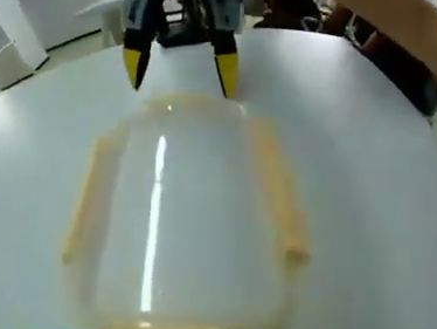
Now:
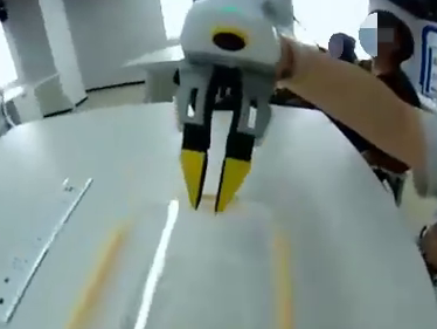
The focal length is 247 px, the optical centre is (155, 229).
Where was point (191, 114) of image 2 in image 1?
moved
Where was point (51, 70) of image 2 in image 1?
[4, 41]
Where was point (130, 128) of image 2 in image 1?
[40, 109]
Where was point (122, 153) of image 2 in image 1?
[14, 173]
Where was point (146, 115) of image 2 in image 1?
[68, 78]
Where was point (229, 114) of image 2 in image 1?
[199, 50]
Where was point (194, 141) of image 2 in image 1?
moved
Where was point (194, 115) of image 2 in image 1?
moved
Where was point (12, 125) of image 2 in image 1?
out of view
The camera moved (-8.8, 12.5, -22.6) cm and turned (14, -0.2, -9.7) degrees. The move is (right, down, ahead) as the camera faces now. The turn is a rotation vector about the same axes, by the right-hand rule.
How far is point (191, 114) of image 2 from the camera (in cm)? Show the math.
In image 1: it moved, so can't triangulate
Estimated depth: about 18.9 cm
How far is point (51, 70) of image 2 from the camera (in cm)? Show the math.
In image 1: (4, 41)
Lens distortion: too large to triangulate
Estimated depth: about 334.4 cm
